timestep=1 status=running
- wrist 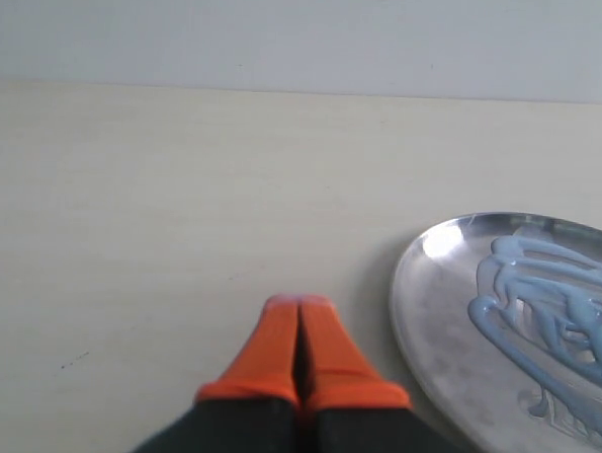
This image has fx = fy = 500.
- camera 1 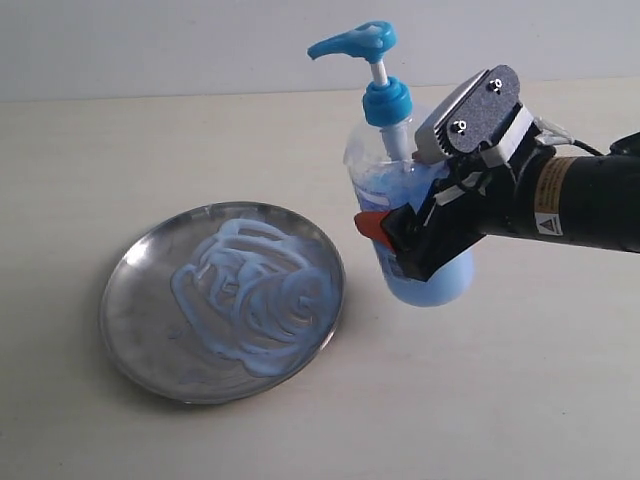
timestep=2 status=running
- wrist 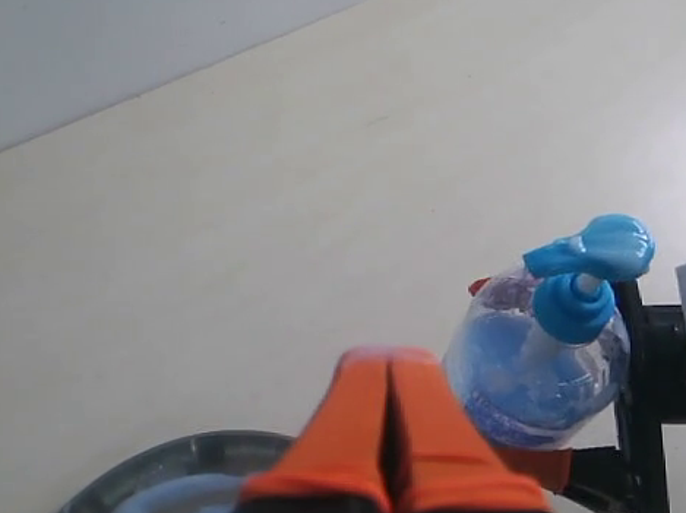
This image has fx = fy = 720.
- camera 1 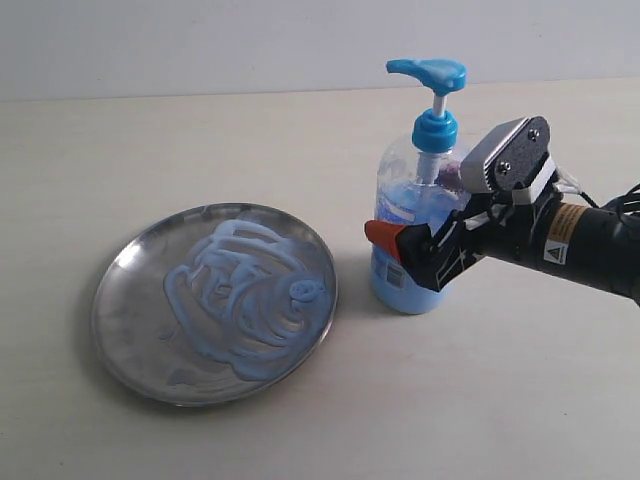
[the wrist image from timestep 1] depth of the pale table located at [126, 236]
Somewhere near 0.395 m.
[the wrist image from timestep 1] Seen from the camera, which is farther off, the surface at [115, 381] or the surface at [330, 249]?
The surface at [330, 249] sits farther back.
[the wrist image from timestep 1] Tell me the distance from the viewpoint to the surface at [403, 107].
Roughly 0.633 m.
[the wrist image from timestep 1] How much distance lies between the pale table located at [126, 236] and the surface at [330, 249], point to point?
approx 0.161 m
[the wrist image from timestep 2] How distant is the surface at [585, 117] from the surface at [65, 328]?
Looks like 0.503 m.
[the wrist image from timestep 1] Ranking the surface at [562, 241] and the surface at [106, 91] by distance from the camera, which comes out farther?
I think the surface at [106, 91].
